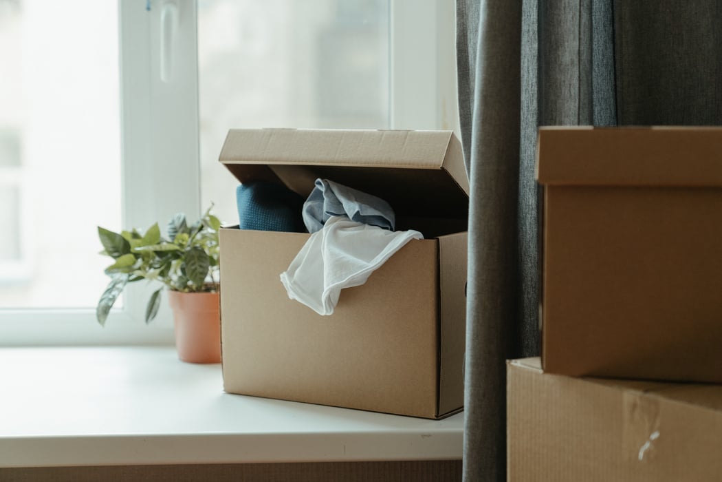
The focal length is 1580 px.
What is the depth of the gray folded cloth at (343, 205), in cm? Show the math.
Edges: (301, 213), (394, 211)
True span: about 13.3 cm
Span in the image = sqrt((394 - 301)^2 + (213 - 211)^2) = 93 px
Depth = focal length * true span / span in the image = 1580 * 13.3 / 93 = 226.0 cm
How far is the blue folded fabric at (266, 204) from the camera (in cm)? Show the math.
Edges: (235, 201), (304, 201)
True span: about 10.0 cm
Span in the image = 304 - 235 = 69 px
Depth = focal length * true span / span in the image = 1580 * 10.0 / 69 = 229.0 cm
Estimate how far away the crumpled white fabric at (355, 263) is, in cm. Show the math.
Edges: (316, 313), (415, 230)
True span: about 18.1 cm
Span in the image = sqrt((415 - 316)^2 + (313 - 230)^2) = 129 px
Depth = focal length * true span / span in the image = 1580 * 18.1 / 129 = 221.7 cm
